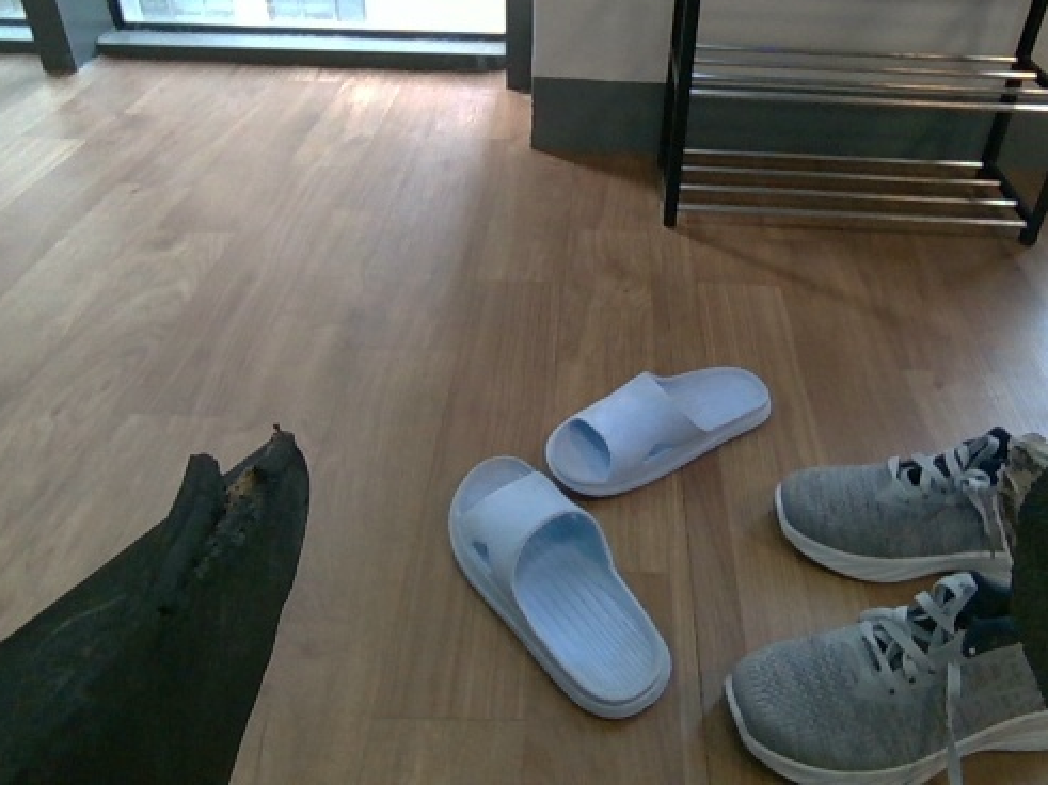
Teleop here, how wide is the slide at column 560, row 581 so I can set the jaws?
(a) 18.8 cm (b) 9.5 cm
(b)
At what distance from the camera does the sneakers at column 891, row 508 appear?
(a) 68.1 cm (b) 33.6 cm
(a)
How far into the scene is the slide at column 560, row 581, counting from the camera?
(a) 64.6 cm (b) 197.4 cm (c) 345.0 cm (d) 112.9 cm
(a)
